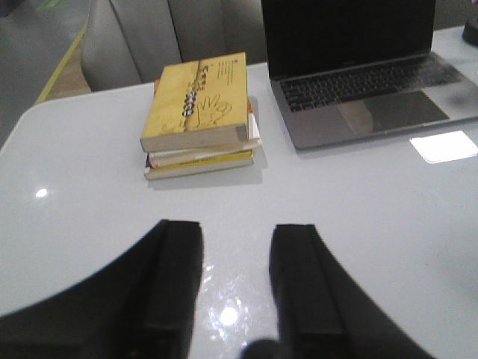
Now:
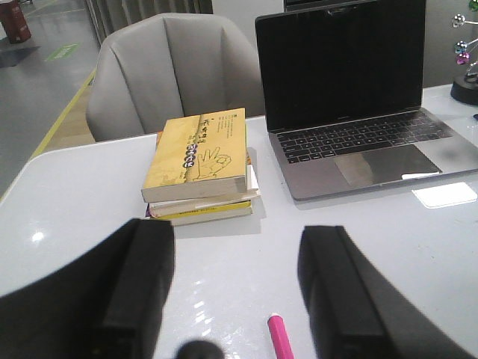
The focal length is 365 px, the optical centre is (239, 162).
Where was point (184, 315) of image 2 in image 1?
hidden
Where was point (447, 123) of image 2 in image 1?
[457, 67]
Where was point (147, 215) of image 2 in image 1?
[147, 165]
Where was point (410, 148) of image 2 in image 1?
[417, 94]
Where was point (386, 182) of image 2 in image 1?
[391, 130]
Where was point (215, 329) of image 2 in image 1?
[217, 275]
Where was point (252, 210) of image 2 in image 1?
[254, 160]
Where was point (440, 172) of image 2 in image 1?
[447, 119]
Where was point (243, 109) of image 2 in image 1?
[243, 54]
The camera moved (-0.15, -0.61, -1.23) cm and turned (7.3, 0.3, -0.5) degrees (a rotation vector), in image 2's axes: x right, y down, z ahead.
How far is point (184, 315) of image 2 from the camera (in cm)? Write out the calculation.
Match in image 1: hidden, so can't triangulate
Depth by eye ~ 39.7 cm
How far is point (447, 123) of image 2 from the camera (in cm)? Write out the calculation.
Match in image 1: (457, 67)
Lens distortion: small
Without the rotation = (457, 67) rotated by (-7.3, -0.3, 0.5) degrees = (450, 117)
Parallax in y = 117 - 123 = -6 px, too small to triangulate
Depth by eye ~ 66.7 cm
